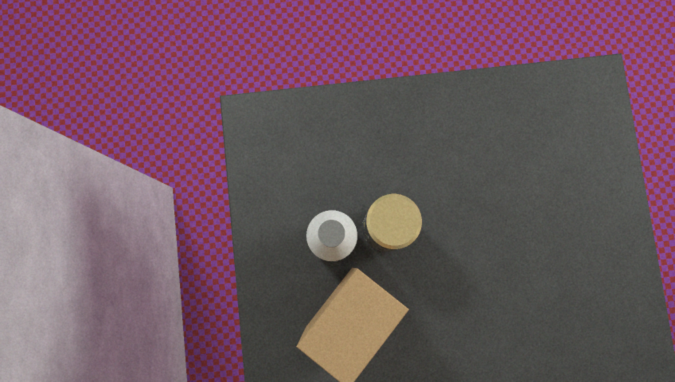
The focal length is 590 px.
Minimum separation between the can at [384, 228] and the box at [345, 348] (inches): 1.6
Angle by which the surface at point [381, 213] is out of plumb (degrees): 90
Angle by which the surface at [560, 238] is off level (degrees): 0
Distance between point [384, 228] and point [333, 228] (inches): 3.0
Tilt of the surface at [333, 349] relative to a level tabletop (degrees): 0
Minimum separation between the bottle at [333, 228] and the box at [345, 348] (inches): 0.7
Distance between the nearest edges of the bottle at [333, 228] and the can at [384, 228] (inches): 0.5
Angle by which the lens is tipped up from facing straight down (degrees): 7
